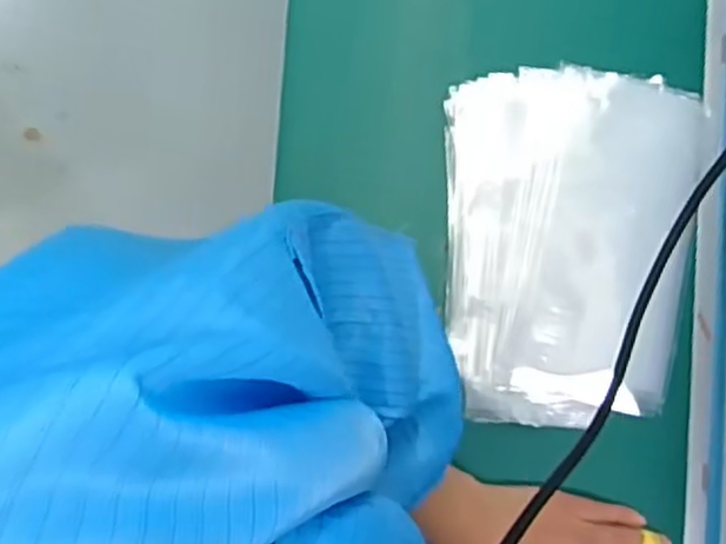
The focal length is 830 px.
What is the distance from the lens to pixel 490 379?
1.829ft

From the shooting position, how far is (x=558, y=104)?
59.1 centimetres

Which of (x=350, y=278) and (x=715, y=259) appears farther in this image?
(x=715, y=259)

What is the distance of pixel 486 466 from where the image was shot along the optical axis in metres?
0.545

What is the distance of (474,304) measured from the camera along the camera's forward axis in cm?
57.3

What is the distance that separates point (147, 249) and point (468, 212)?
36.8cm

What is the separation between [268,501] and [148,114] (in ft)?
4.125

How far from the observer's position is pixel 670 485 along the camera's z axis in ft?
1.834

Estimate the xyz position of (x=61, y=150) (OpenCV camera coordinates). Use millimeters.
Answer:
(-455, -178, 1367)

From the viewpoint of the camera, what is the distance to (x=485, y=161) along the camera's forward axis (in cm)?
58.2

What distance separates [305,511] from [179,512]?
3.3 cm

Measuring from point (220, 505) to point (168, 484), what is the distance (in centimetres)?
1.1

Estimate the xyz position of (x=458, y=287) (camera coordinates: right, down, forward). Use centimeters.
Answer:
(6.8, 1.3, 57.7)

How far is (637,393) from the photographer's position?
22.31 inches

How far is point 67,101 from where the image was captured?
139.1cm

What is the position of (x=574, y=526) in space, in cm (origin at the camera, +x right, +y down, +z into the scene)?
(13.9, 16.7, 51.9)

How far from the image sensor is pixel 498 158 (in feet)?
1.907

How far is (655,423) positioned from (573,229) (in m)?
0.148

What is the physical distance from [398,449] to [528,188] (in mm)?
263
